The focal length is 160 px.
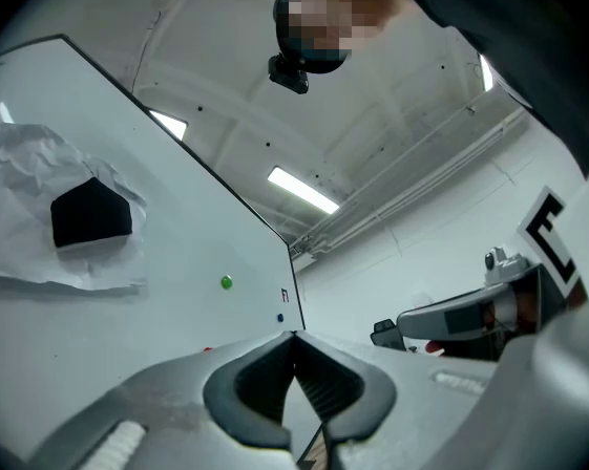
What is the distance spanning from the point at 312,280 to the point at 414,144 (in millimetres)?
3802

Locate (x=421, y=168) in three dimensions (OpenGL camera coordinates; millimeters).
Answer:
(2569, 1401, -2650)

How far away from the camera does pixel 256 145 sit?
216.6 centimetres

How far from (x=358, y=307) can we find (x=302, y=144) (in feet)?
10.641

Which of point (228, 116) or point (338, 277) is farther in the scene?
point (338, 277)

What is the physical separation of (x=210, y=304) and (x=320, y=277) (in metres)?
3.766

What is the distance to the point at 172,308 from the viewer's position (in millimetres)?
202

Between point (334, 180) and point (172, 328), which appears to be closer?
point (172, 328)

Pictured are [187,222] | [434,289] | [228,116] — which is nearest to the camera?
[187,222]

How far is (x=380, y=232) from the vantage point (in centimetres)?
319.8

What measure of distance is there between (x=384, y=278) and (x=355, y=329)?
1.238 meters

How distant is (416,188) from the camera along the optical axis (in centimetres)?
248.7

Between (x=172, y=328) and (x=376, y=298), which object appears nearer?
(x=172, y=328)

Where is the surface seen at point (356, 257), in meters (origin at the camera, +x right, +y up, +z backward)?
(1.390, -0.492, -3.396)

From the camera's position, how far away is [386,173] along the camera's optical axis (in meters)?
2.771

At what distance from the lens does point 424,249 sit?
2497 millimetres

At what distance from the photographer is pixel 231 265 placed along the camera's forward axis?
40.6 cm

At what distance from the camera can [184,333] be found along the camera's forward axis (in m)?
0.197

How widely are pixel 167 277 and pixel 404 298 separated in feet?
11.102

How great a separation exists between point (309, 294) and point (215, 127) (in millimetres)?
3941

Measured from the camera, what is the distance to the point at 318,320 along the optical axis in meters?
3.477

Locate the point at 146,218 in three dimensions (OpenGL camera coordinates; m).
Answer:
(-0.270, 0.036, -0.225)

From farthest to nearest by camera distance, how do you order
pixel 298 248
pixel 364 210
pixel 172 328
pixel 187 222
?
pixel 298 248
pixel 364 210
pixel 187 222
pixel 172 328
